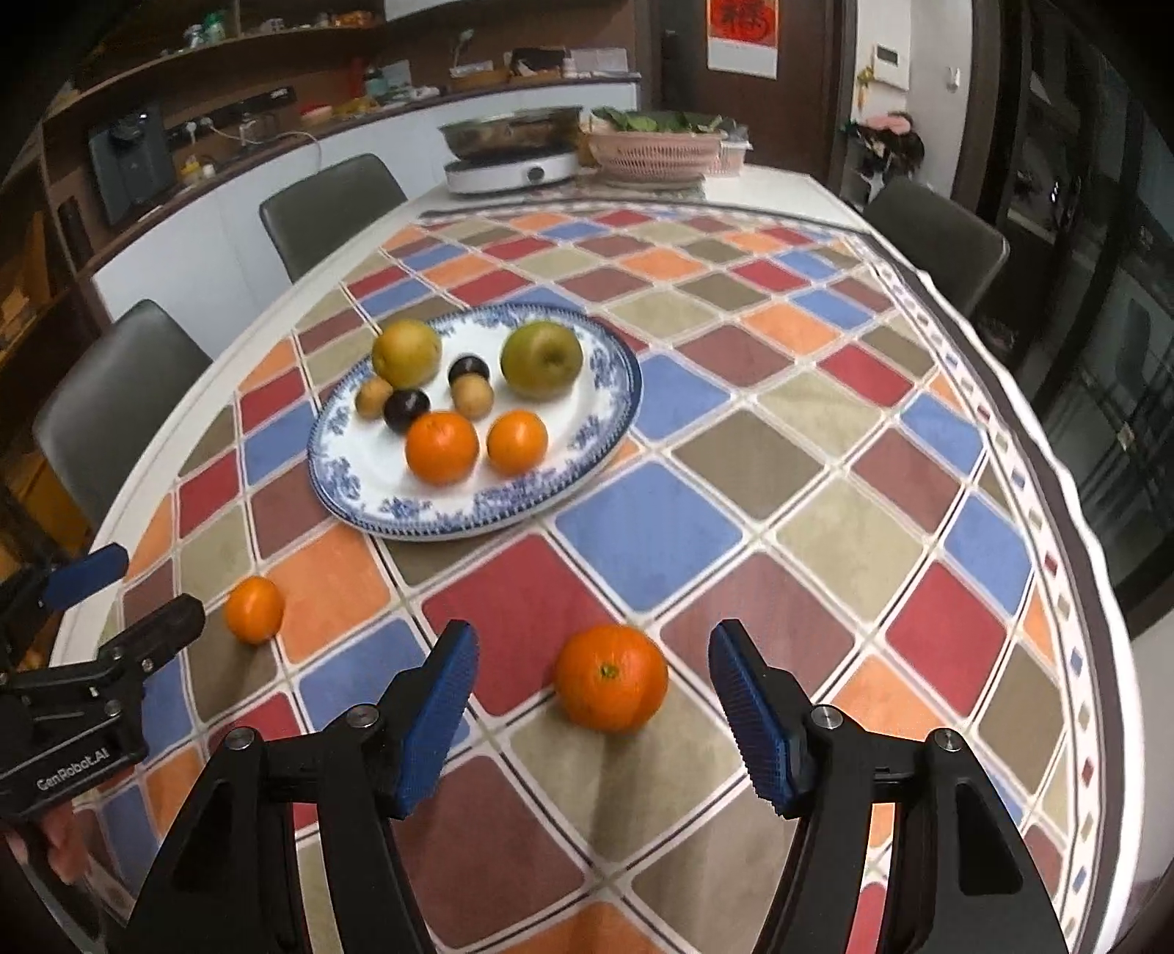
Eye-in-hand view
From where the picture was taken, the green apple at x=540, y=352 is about 9.7 in away.
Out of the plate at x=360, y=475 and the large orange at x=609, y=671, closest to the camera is the large orange.
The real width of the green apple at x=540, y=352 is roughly 1.9 in.
